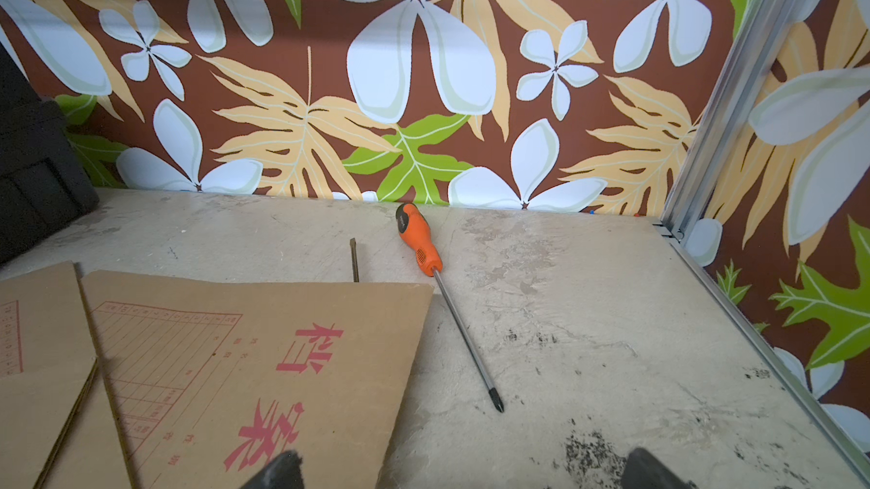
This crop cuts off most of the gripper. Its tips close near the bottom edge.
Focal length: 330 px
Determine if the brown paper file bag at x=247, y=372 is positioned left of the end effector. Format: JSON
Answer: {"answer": true}
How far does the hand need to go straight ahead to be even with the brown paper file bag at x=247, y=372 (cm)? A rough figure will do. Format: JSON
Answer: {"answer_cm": 11}
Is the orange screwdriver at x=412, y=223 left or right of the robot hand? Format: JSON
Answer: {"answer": "left"}
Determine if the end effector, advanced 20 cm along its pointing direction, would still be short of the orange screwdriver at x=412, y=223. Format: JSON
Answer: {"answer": true}
